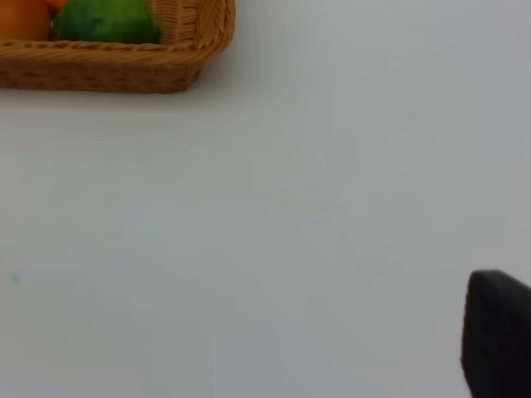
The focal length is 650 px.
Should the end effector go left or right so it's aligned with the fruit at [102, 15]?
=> Left.
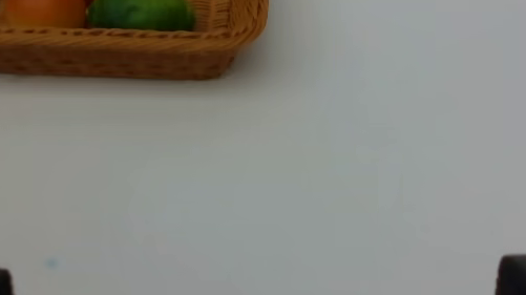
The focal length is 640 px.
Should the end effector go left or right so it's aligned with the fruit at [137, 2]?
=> Left.
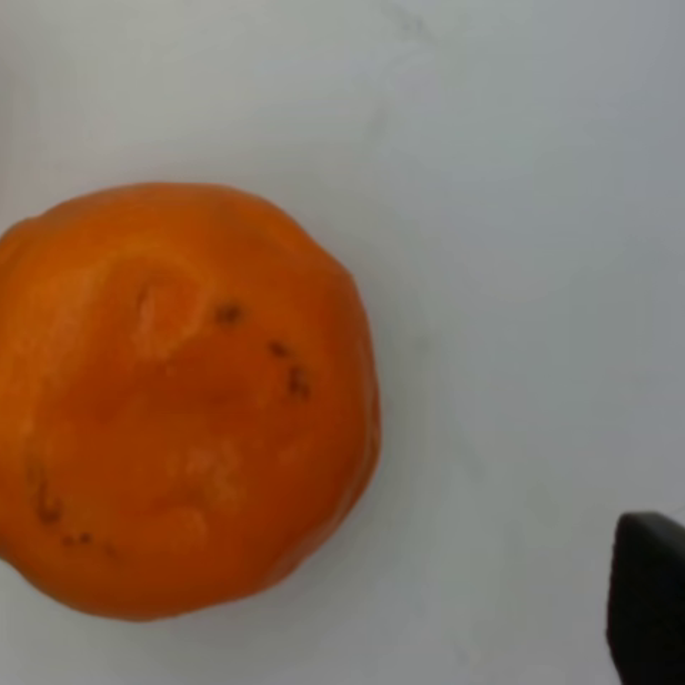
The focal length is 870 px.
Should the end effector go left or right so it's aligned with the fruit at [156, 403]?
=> Left.
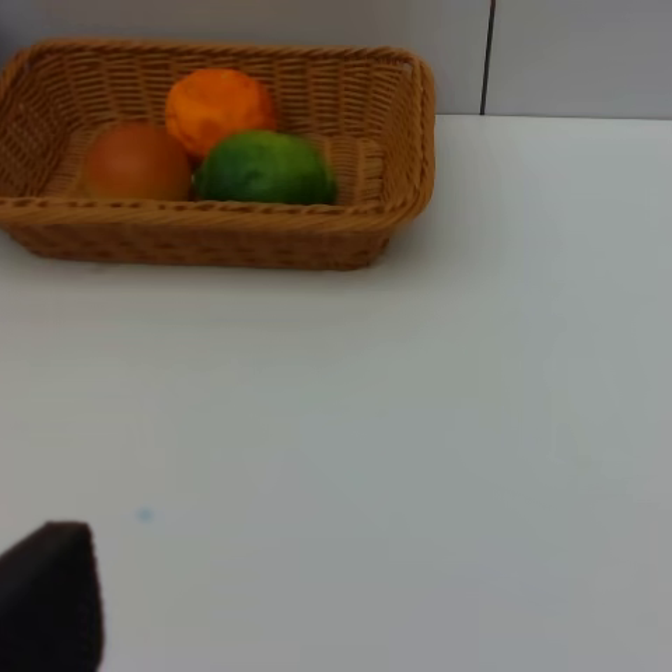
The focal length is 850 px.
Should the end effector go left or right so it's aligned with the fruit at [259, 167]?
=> Left.
